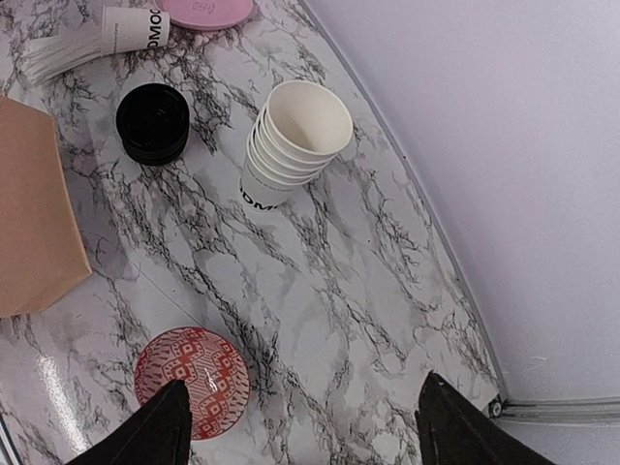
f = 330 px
Prompt: In the frame, are the gripper jaws left or right of the brown cardboard cup carrier?
(1) left
(2) right
Response: 2

Prompt: Is the gripper currently left of the pink dish near <195, 356>?
(1) No
(2) Yes
Response: 1

Prompt: On the screen, to get to the pink dish near <195, 356>, which vertical direction does the brown cardboard cup carrier need to take?
(1) up
(2) down
Response: 2

Prompt: Assess: does a 0.14 m forward motion of the gripper leave the fingertips short of the pink dish near <195, 356>?
(1) No
(2) Yes
Response: 2

